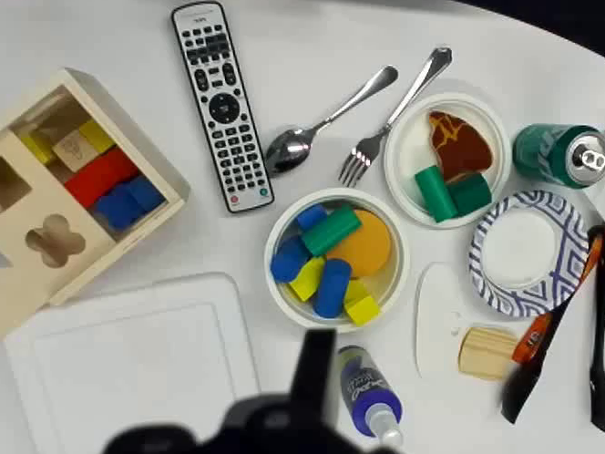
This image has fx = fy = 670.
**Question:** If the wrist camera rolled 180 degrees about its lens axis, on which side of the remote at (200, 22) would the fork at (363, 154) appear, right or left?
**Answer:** Left

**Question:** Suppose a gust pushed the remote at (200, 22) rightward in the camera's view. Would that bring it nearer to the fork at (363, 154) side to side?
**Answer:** Yes

